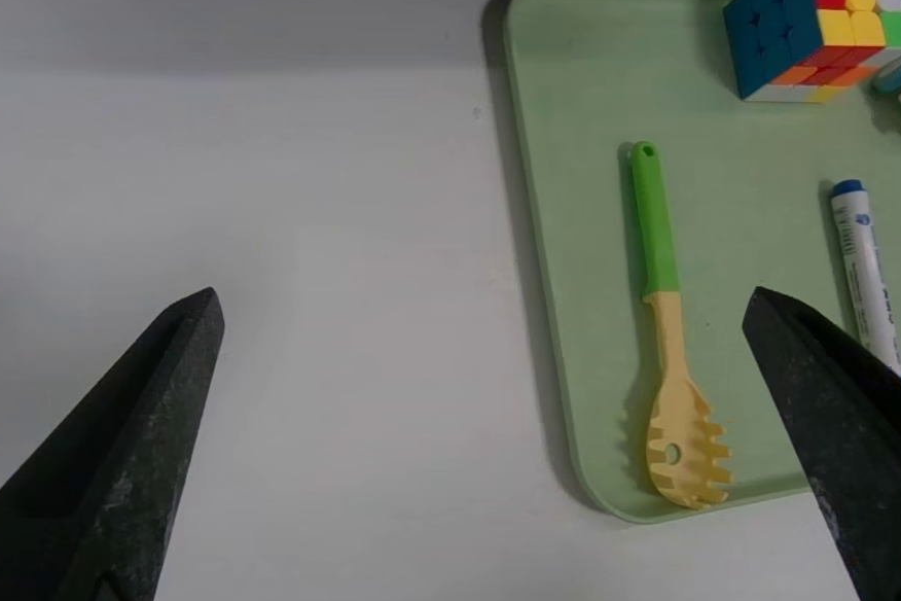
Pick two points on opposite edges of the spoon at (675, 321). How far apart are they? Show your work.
Real size ≈ 15.3 cm
Endpoints: (663, 183), (692, 508)
Apparent size = √((692 - 663)² + (508 - 183)²) = 326 px
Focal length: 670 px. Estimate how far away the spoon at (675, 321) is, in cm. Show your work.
Distance from the camera = focal length · real size / apparent size = 670 · 15.3 / 326 = 31.4 cm
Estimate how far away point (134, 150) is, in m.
0.277
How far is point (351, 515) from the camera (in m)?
0.274
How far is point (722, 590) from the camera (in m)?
0.309
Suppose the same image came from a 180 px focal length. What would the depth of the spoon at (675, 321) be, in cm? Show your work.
Distance from the camera = focal length · real size / apparent size = 180 · 15.3 / 326 = 8.4 cm
